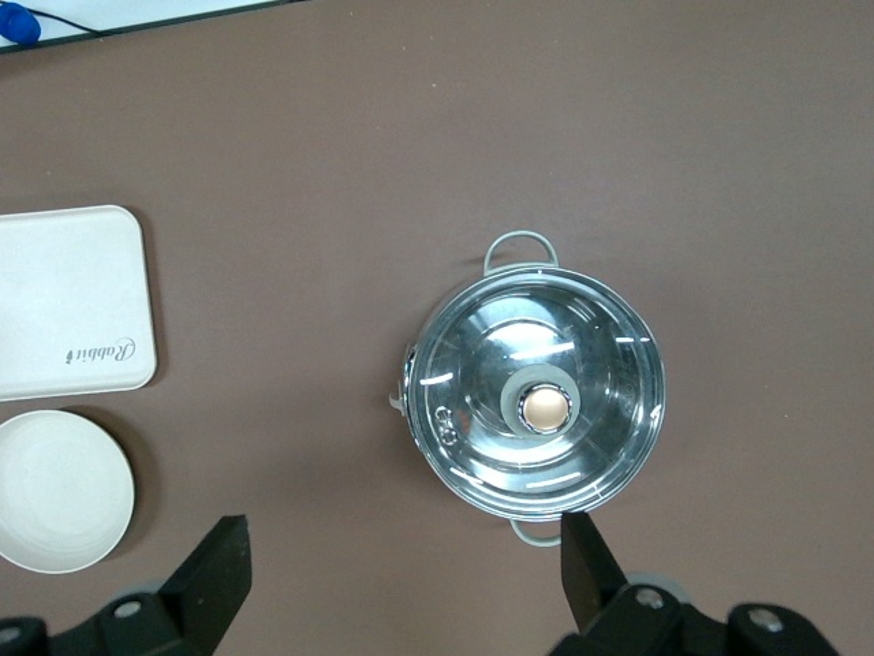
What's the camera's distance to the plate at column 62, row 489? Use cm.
The plate at column 62, row 489 sits about 64.7 centimetres away.
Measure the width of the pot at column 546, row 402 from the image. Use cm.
It measures about 24.7 centimetres.
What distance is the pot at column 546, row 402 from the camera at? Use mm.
The depth is 445 millimetres.
